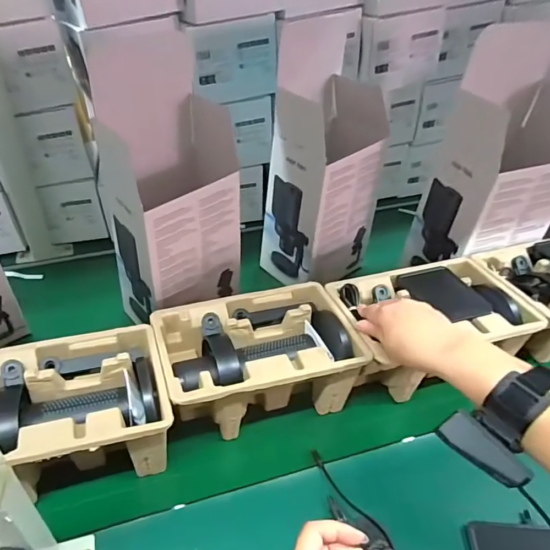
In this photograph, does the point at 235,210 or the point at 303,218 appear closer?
the point at 235,210

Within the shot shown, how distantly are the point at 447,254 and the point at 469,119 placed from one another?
0.187m

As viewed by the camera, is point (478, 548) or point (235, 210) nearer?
point (478, 548)

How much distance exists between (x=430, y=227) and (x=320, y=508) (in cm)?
45.9

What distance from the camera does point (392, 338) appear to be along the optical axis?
0.447 metres

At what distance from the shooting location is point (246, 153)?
2.576 feet

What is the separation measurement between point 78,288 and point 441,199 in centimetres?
63.4

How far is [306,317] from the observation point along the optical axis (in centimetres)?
53.8

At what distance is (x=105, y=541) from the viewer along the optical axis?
0.387 m

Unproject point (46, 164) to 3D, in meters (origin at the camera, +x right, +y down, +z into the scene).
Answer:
(-0.373, -0.178, 0.678)

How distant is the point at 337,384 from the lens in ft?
1.663

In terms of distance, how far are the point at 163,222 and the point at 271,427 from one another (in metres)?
0.292

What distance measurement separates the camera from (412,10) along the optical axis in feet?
2.541

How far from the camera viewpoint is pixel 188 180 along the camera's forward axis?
63.2cm

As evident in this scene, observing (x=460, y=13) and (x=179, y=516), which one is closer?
(x=179, y=516)

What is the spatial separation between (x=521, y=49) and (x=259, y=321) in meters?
0.557

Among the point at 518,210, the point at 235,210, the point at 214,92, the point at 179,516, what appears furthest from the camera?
the point at 214,92

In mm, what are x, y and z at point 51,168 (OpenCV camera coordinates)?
(-369, -175, 685)

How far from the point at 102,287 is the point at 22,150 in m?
0.279

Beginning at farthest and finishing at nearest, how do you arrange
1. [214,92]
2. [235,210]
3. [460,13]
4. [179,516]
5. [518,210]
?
1. [460,13]
2. [214,92]
3. [518,210]
4. [235,210]
5. [179,516]

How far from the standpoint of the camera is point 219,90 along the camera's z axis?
718 millimetres

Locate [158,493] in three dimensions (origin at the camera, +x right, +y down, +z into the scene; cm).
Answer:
(-13.7, 25.7, 47.6)

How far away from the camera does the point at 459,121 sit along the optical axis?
0.618 metres
